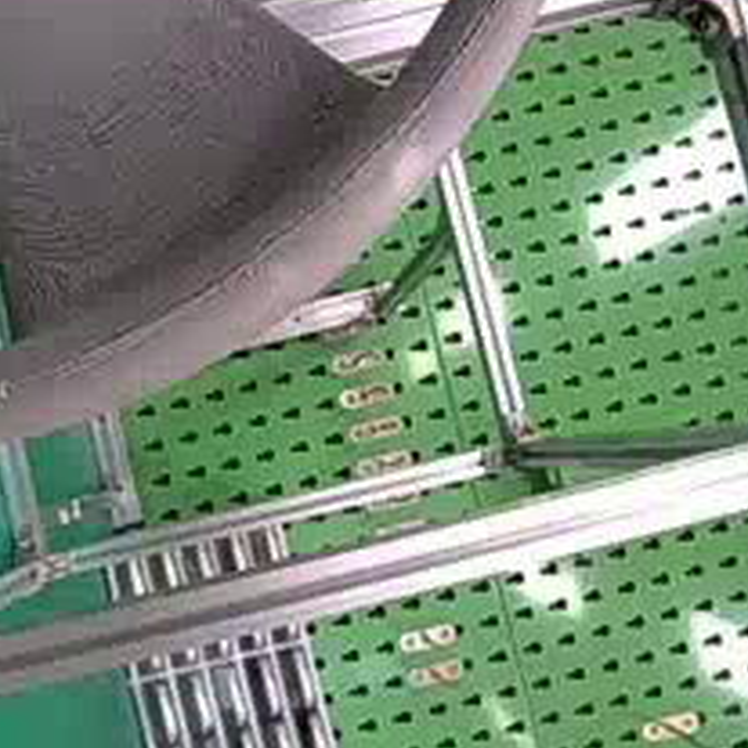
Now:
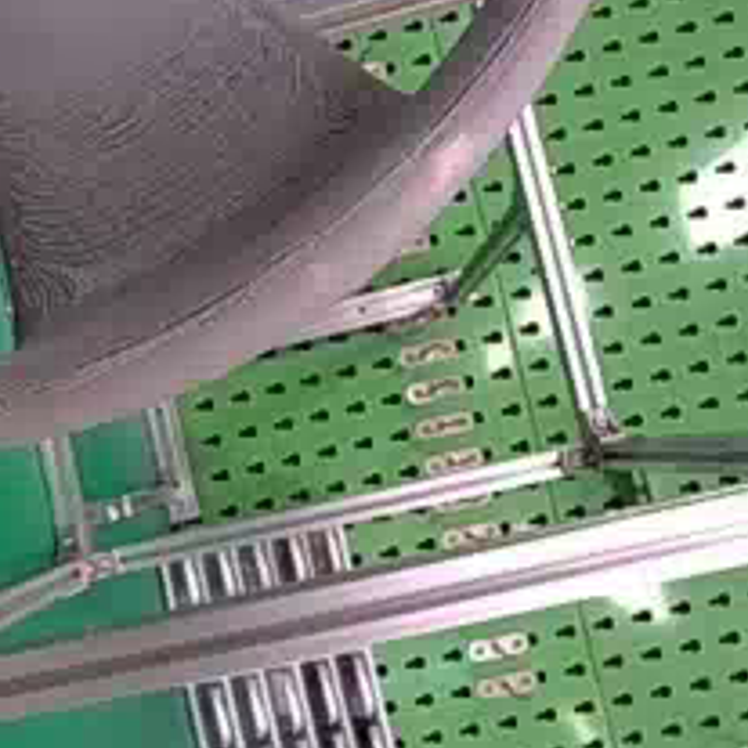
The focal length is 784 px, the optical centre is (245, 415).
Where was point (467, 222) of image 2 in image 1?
[396, 237]
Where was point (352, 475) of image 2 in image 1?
[289, 477]
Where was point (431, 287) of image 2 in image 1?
[362, 298]
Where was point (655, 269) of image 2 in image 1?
[566, 282]
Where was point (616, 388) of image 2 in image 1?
[532, 392]
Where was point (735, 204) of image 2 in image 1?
[635, 223]
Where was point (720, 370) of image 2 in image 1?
[624, 376]
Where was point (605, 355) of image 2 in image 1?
[521, 363]
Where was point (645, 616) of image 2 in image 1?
[560, 604]
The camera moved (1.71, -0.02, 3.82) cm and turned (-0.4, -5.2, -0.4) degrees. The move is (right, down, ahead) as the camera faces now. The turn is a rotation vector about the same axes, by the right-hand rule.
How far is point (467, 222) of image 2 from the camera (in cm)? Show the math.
Match in image 1: (396, 237)
Lens distortion: small
Without the rotation = (396, 237) rotated by (0.4, 5.2, 0.4) degrees = (473, 229)
Disparity in y = 229 - 222 = 7 px, too small to triangulate
Estimated depth ~ 106.1 cm
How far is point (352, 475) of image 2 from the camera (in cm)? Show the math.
Match in image 1: (289, 477)
Lens distortion: small
Without the rotation = (289, 477) rotated by (0.4, 5.2, 0.4) degrees = (360, 473)
Disparity in x = 360 - 352 = 8 px, too small to triangulate
Estimated depth ~ 105.8 cm
